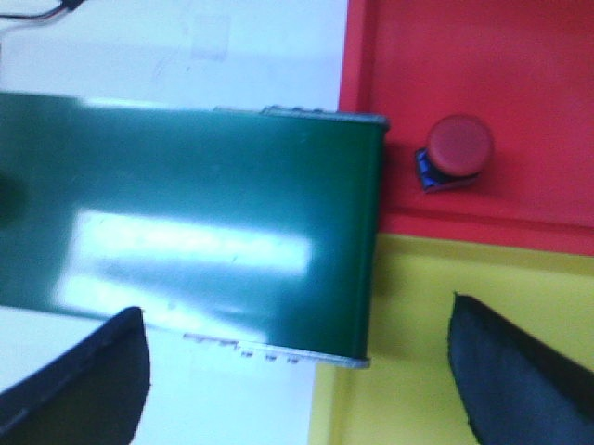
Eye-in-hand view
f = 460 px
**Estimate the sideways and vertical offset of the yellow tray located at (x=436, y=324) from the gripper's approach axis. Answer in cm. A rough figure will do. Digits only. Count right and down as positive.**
(10, 12)

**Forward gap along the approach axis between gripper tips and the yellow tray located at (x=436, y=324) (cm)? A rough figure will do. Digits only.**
19

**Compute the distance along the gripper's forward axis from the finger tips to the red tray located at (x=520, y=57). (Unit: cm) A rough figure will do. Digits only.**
27

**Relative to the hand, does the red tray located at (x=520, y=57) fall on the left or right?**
right

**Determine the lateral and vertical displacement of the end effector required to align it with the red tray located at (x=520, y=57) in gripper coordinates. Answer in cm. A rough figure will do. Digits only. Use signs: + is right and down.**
(17, -6)

